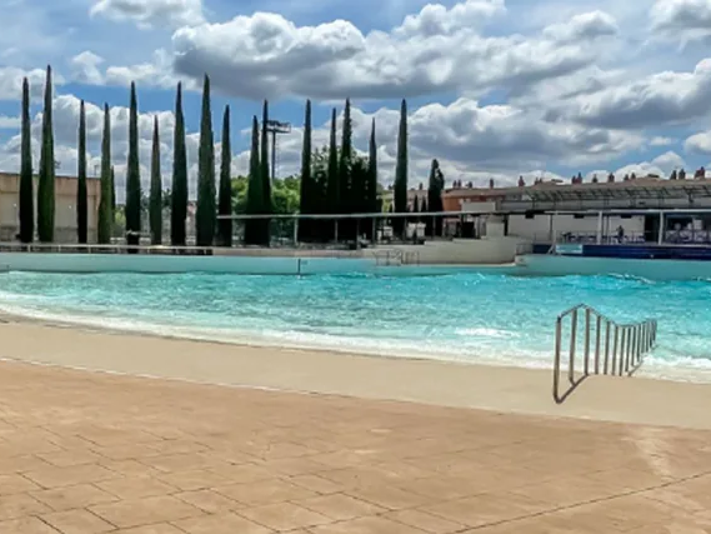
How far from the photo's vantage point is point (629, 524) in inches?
152

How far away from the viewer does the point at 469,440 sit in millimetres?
5494

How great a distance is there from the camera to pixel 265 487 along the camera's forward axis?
4246 mm

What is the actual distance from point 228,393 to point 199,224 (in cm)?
4722

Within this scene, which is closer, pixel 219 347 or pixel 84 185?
pixel 219 347

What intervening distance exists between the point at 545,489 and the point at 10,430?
3379mm

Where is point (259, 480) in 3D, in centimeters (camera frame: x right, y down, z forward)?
(-51, 114, 436)

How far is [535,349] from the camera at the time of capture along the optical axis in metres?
14.2

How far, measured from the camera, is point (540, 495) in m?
4.30

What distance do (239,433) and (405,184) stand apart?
59733 millimetres

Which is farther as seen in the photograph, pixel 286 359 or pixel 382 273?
pixel 382 273

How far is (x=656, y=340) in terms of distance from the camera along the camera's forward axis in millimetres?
16767

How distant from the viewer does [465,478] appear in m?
4.57

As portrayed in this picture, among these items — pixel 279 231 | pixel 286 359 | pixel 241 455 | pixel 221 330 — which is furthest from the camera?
pixel 279 231

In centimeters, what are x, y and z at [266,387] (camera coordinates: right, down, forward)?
(-80, 108, 735)

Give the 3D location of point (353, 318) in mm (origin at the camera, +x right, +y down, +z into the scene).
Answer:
(-62, 1235, 19741)

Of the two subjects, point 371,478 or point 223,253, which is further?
point 223,253

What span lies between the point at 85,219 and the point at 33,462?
48.3 m

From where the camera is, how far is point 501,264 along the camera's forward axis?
54155 millimetres

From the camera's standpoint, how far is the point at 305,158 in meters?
59.2

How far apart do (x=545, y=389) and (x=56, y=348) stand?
18.1ft

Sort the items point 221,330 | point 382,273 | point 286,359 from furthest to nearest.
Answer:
1. point 382,273
2. point 221,330
3. point 286,359

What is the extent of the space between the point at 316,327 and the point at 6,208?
4246 centimetres
